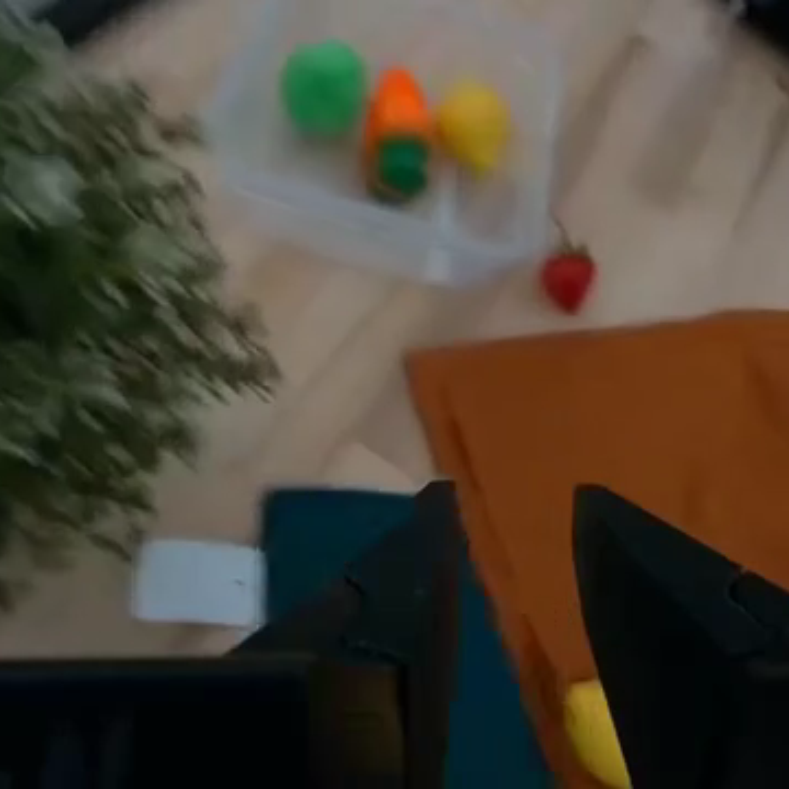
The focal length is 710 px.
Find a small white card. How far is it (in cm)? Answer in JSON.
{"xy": [198, 581], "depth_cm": 30.7}
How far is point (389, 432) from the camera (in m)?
0.364
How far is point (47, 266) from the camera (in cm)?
15.4
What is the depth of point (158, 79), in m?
0.410
